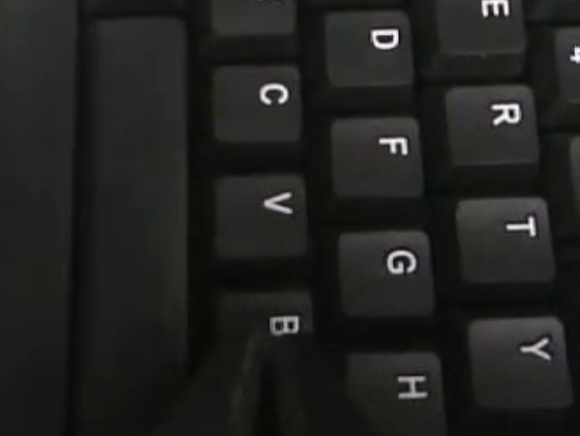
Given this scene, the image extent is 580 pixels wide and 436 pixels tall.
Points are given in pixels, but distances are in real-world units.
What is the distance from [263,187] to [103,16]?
42mm

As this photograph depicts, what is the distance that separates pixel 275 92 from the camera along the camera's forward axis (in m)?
0.143

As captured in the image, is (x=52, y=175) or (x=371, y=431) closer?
(x=371, y=431)

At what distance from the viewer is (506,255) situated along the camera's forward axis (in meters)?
0.138

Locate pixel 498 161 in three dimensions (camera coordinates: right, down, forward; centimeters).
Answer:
(3.3, -0.9, 14.2)

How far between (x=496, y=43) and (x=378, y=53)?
2.0 cm

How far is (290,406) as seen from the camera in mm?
94

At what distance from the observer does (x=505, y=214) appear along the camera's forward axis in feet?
0.457

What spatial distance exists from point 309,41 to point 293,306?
0.149 ft

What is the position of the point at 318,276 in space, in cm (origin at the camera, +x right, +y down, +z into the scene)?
(0.4, 0.9, 13.6)

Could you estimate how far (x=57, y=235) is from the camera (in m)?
0.138

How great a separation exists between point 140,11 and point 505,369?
0.083 m

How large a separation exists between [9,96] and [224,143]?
1.50 inches

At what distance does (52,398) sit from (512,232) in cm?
7.6

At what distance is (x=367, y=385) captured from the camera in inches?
5.17

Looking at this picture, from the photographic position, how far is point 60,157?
142mm

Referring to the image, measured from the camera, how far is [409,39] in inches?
5.76

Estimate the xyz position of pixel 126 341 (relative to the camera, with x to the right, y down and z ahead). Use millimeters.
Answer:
(-25, 19, 132)

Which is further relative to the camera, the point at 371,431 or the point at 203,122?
the point at 203,122

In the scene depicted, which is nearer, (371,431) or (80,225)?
(371,431)

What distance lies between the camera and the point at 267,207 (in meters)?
0.138
